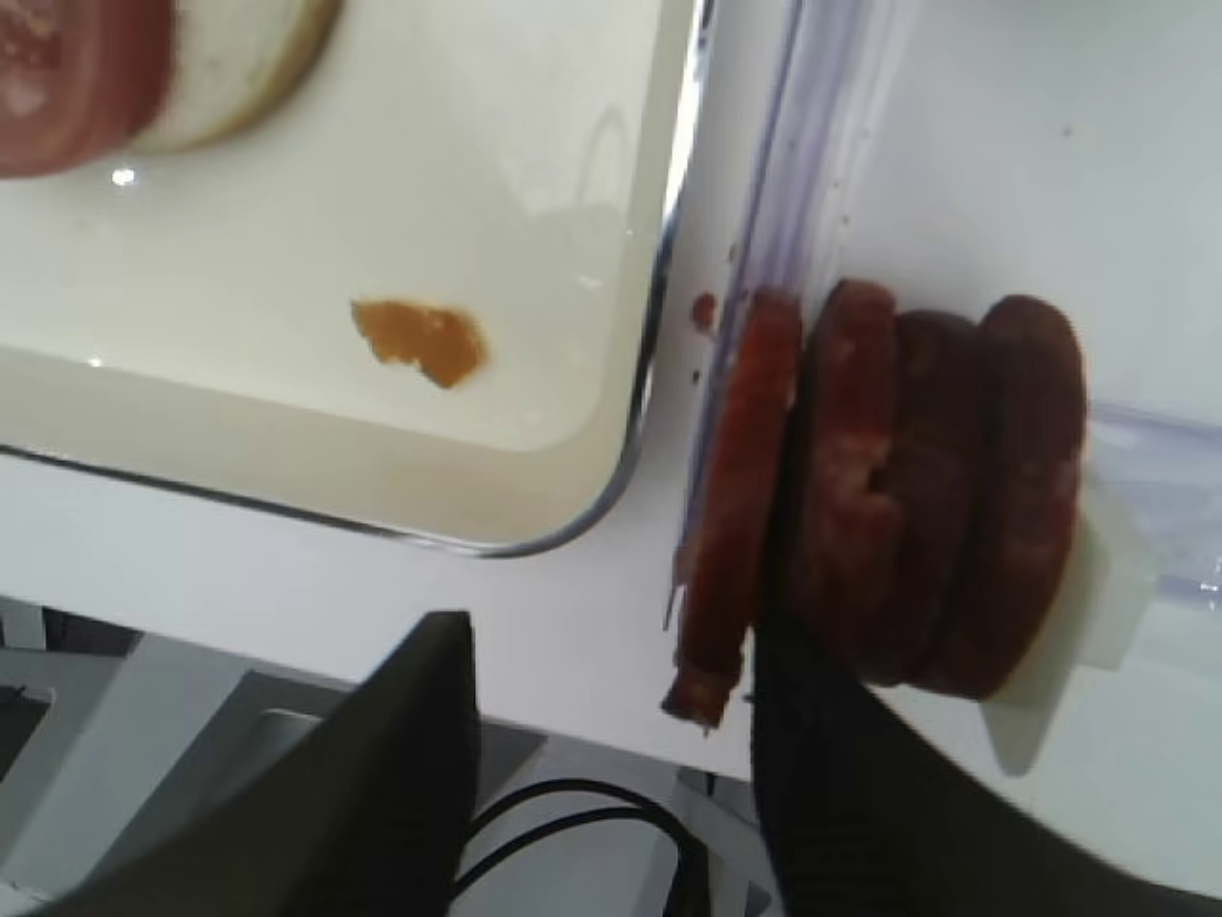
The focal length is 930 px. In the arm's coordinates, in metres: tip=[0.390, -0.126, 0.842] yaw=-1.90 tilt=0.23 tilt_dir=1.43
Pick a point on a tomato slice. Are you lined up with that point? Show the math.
Tomato slice: at (83, 62)
Going straight down, the gripper lands at: (695, 450)
Offset right in the image ≈ -0.097 m
Offset up in the image ≈ 0.069 m
Image right, in the arm's axes = (cos(yaw), sin(yaw)) = (cos(-1.90), sin(-1.90)) = (-0.323, -0.946)
Image up, in the arm's axes = (-sin(yaw), cos(yaw)) = (0.946, -0.323)
Move = offset right × image right + offset up × image up = -0.097 × (-0.323, -0.946) + 0.069 × (0.946, -0.323) = (0.097, 0.069) m
Target = tip + move = (0.390, -0.126) + (0.097, 0.069) = (0.487, -0.057) m
Distance to move = √(0.097² + 0.069²) = 0.119 m
Lined up (within 0.02 m)? 0.119 ≥ 0.02, so no
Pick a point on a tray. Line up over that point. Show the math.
Tray: at (478, 157)
Going straight down, the gripper lands at: (695, 450)
Offset right in the image ≈ -0.042 m
Offset up in the image ≈ 0.054 m
Image right, in the arm's axes = (cos(yaw), sin(yaw)) = (cos(-1.90), sin(-1.90)) = (-0.323, -0.946)
Image up, in the arm's axes = (-sin(yaw), cos(yaw)) = (0.946, -0.323)
Move = offset right × image right + offset up × image up = -0.042 × (-0.323, -0.946) + 0.054 × (0.946, -0.323) = (0.065, 0.022) m
Target = tip + move = (0.390, -0.126) + (0.065, 0.022) = (0.455, -0.104) m
Distance to move = √(0.065² + 0.022²) = 0.069 m
Lined up before the move (within 0.02 m)? 0.069 ≥ 0.02, so no
